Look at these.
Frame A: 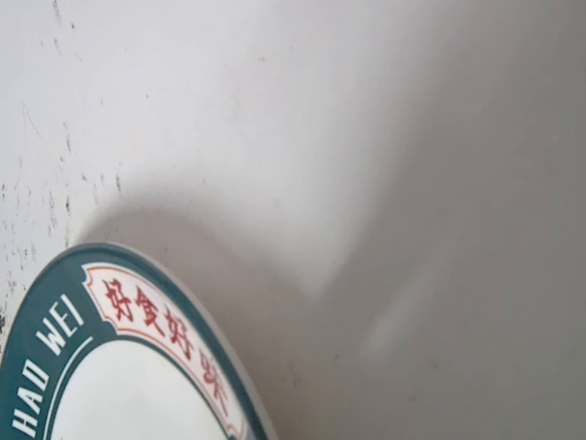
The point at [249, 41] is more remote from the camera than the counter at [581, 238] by 2 in.
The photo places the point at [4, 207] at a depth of 10 in.
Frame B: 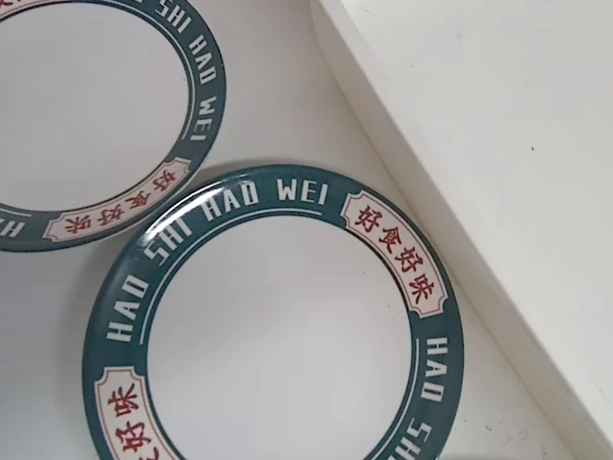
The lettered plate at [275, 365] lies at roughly 11 in from the camera.
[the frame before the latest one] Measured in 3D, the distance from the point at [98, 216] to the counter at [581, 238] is 6 in.
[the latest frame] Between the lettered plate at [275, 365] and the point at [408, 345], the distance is 3 in.
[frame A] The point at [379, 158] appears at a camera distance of 4 in.
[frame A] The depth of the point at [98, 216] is 7 in.
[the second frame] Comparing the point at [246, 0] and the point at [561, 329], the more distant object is the point at [246, 0].
